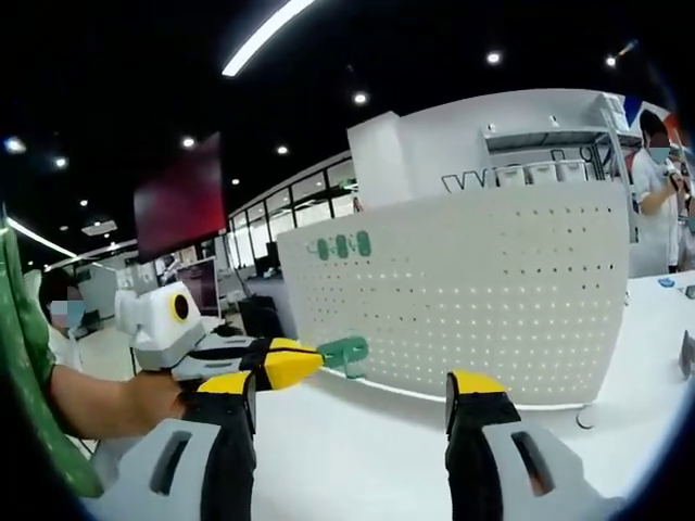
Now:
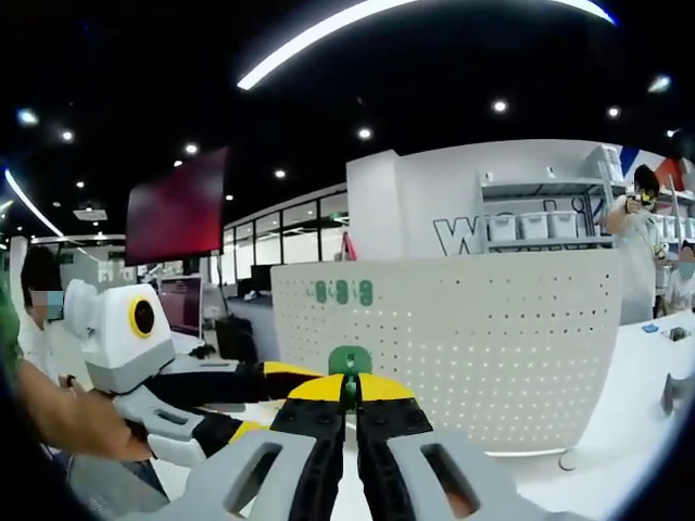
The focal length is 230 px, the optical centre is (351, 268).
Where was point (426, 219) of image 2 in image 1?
[434, 177]
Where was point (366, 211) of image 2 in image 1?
[373, 174]
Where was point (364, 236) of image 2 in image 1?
[373, 199]
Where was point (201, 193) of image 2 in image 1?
[200, 181]
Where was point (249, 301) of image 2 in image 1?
[268, 278]
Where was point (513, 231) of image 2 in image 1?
[522, 181]
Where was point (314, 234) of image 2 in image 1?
[325, 205]
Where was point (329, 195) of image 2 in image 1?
[335, 164]
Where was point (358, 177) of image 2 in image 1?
[361, 142]
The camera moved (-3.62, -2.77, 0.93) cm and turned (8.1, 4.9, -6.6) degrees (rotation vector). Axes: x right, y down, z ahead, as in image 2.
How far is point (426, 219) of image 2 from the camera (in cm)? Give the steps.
In image 1: (434, 177)
Lens distortion: too large to triangulate
Depth by eye ≈ 270.0 cm
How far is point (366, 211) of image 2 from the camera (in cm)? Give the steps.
In image 1: (373, 174)
Lens distortion: small
Without the rotation = (373, 174) rotated by (-8.1, -4.9, 6.6) degrees = (361, 212)
Parallax in x = 361 - 366 = -5 px, too small to triangulate
Depth by eye ≈ 285.8 cm
